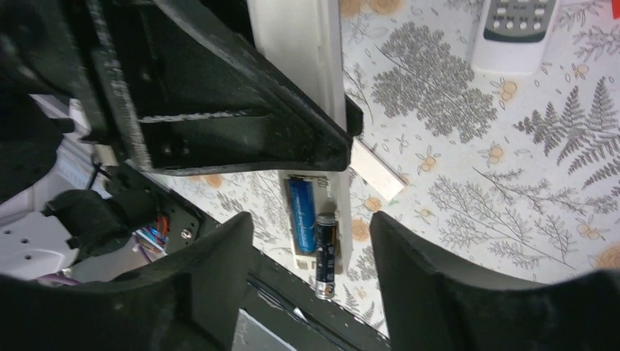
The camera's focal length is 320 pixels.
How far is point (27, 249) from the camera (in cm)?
33.6
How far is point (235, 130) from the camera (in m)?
0.126
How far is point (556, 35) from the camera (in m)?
0.260
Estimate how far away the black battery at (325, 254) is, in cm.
16.2
